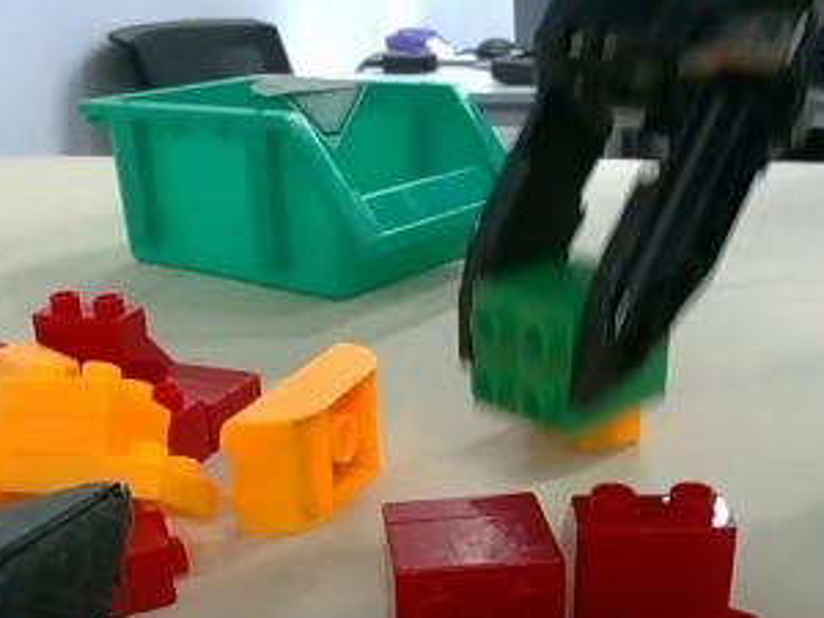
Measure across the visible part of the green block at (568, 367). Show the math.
Physical span ~ 3.9 cm
Edges: (568, 265), (568, 429)
Span in pixels = 429 - 265 = 164 px
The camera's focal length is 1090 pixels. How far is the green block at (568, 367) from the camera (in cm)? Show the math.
Depth = focal length * physical span / span in pixels = 1090 * 3.9 / 164 = 25.9 cm
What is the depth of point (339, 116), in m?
0.538
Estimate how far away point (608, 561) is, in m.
0.206
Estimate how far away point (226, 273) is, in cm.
50.0
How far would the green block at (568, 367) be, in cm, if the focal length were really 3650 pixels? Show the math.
Depth = focal length * physical span / span in pixels = 3650 * 3.9 / 164 = 86.8 cm
